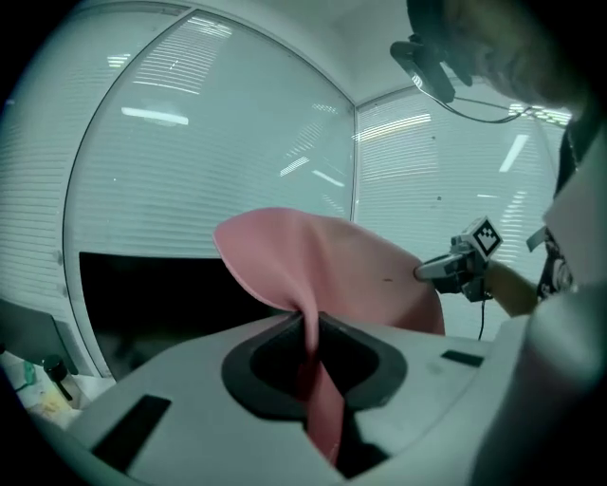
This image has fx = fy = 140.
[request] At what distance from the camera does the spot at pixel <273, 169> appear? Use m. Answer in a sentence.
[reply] The camera is separated from the spot at pixel <273, 169> by 0.507 meters.
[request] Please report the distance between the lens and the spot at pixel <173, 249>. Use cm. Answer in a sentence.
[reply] The range from the camera to the spot at pixel <173, 249> is 32.2 centimeters.
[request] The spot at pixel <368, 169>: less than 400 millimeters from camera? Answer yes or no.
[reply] no
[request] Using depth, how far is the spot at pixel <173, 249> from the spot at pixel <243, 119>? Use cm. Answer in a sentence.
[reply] Measured point to point, the spot at pixel <173, 249> and the spot at pixel <243, 119> are 49.7 centimeters apart.
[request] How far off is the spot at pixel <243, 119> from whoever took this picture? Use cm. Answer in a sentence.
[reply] From the lens, the spot at pixel <243, 119> is about 39.8 centimeters away.
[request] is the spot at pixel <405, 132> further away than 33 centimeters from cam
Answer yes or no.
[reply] yes
